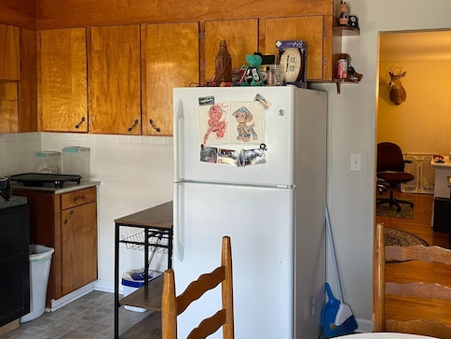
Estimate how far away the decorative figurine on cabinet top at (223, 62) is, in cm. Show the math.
Edges: (222, 40), (222, 83)
Real span: about 25.6 cm
Apparent span = 83 - 40 = 43 px
Focal length: about 450 px
Distance from the camera = focal length * real span / apparent span = 450 * 25.6 / 43 = 267.9 cm
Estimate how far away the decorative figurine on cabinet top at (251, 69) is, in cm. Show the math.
Edges: (254, 53), (254, 85)
Real span: about 18.3 cm
Apparent span = 85 - 53 = 32 px
Distance from the camera = focal length * real span / apparent span = 450 * 18.3 / 32 = 257.3 cm
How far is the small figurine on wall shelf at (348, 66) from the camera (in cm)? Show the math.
Edges: (346, 53), (346, 80)
Real span: about 17.0 cm
Apparent span = 80 - 53 = 27 px
Distance from the camera = focal length * real span / apparent span = 450 * 17.0 / 27 = 283.3 cm
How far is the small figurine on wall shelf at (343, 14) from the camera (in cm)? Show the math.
Edges: (345, 1), (343, 25)
Real span: about 15.0 cm
Apparent span = sqrt((345 - 343)^2 + (25 - 1)^2) = 24 px
Distance from the camera = focal length * real span / apparent span = 450 * 15.0 / 24 = 281.2 cm
